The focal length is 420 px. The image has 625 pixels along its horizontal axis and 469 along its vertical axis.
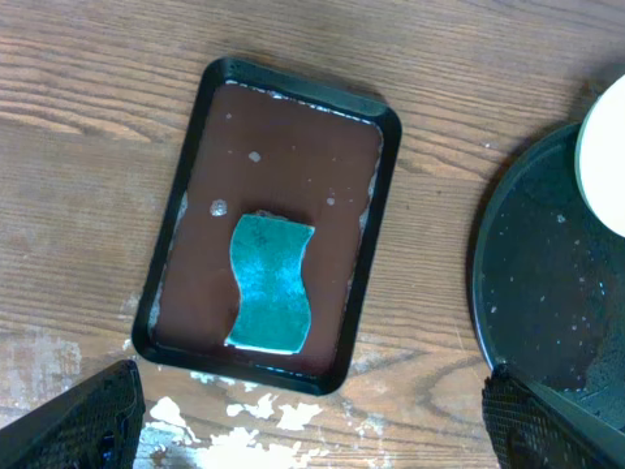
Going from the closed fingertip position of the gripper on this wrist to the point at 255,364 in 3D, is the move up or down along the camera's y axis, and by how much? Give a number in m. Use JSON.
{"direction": "down", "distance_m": 0.087}

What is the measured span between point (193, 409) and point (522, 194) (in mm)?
396

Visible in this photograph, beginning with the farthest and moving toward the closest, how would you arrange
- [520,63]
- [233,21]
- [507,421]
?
[520,63] > [233,21] > [507,421]

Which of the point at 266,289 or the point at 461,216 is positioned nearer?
the point at 266,289

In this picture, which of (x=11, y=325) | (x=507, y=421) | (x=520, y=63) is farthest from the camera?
(x=520, y=63)

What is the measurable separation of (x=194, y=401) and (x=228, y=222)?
16.9cm

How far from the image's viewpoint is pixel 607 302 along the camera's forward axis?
0.457 m

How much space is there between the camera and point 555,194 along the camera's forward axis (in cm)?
45.5

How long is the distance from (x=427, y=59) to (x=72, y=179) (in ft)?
1.220

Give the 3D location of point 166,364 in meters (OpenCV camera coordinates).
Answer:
(-0.126, 0.111, 0.362)

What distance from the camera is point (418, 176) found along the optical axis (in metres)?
0.437

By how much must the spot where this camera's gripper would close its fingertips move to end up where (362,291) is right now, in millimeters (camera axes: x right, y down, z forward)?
(47, 19, 298)

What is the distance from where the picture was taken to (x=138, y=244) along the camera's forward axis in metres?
0.389

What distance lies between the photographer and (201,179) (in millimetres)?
395

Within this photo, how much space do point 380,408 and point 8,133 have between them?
1.417ft

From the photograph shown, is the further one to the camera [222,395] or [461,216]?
[461,216]

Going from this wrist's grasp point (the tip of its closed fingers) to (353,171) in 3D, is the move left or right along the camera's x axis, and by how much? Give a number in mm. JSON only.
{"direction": "right", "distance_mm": 41}

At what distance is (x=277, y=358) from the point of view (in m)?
0.398

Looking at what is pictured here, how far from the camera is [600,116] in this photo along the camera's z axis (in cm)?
43.4

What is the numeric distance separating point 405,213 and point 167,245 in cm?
23.4

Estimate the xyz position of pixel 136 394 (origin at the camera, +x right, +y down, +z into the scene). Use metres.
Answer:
(-0.040, 0.036, 0.095)

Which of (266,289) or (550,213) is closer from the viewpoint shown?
(266,289)

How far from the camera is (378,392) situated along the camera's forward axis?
41.8 centimetres

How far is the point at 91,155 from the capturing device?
387mm

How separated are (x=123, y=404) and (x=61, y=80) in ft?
1.304

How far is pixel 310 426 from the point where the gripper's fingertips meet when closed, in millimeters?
344

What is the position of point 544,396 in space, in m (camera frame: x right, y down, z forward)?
(0.042, 0.029, 0.075)
